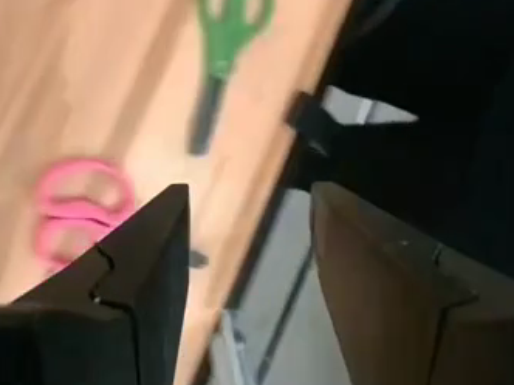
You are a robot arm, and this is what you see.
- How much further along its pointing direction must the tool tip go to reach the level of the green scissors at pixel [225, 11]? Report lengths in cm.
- Looks like 19.4 cm.
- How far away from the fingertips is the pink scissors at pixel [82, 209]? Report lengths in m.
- 0.164 m, roughly.
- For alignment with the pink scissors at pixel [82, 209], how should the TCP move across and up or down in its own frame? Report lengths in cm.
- Go 7.6 cm to the left and 7.3 cm down.
